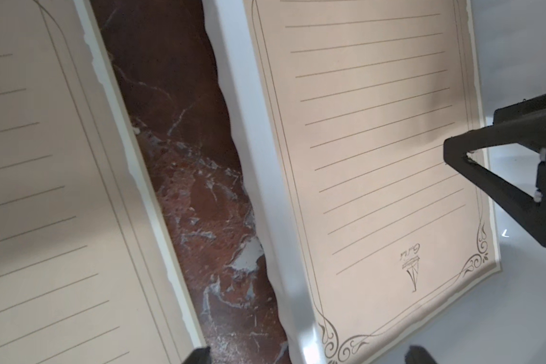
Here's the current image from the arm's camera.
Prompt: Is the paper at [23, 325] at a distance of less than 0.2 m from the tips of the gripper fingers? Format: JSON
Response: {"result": true}

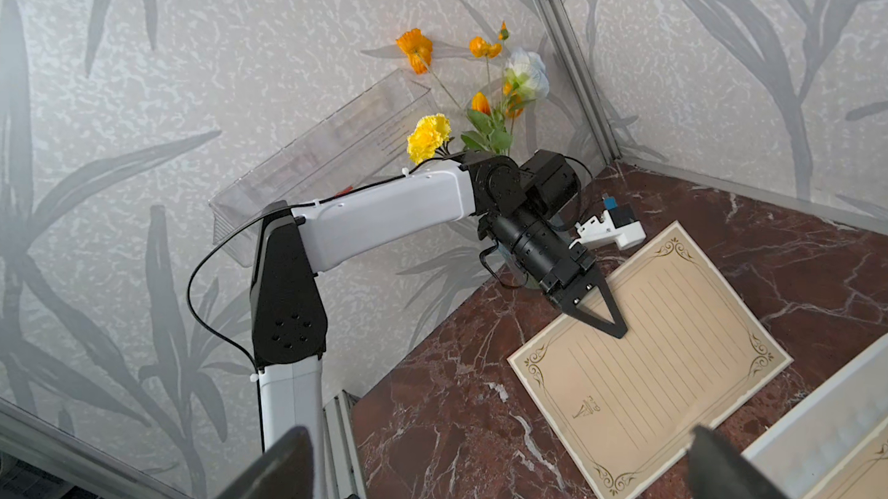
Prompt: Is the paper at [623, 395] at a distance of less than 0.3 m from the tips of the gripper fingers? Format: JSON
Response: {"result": false}

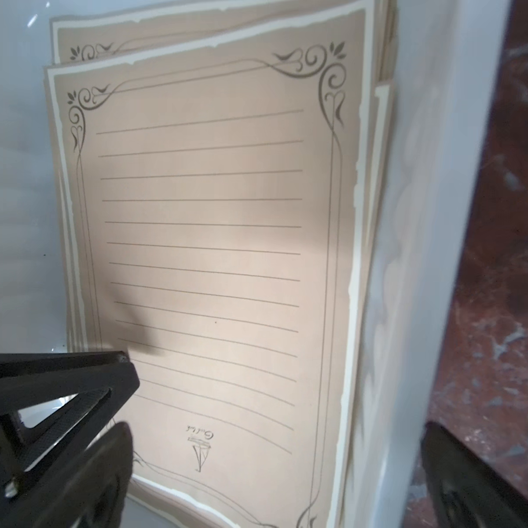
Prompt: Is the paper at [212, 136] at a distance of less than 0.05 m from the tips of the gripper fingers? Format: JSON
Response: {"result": false}

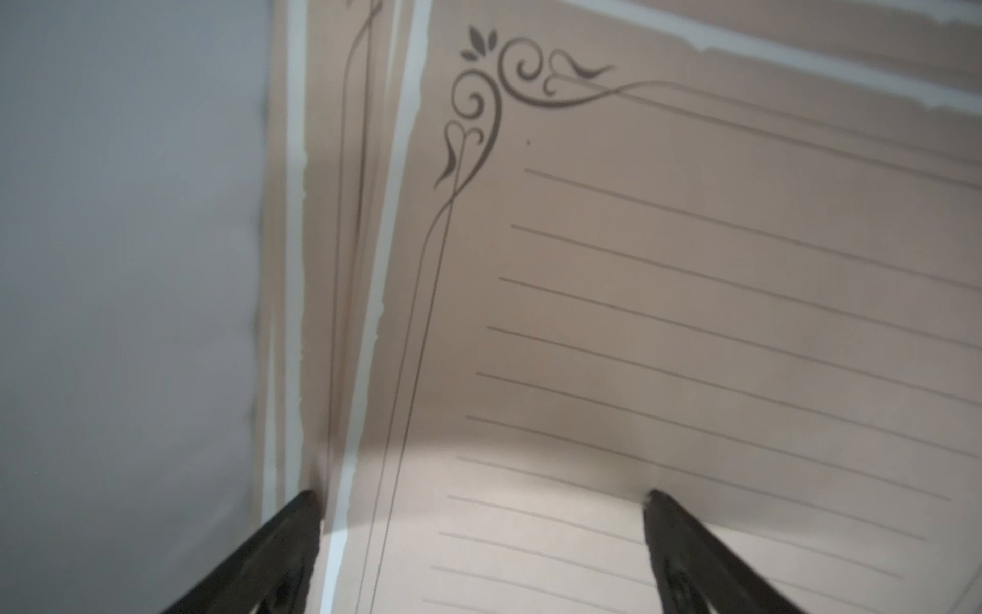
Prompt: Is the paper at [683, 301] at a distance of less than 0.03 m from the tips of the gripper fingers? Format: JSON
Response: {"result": false}

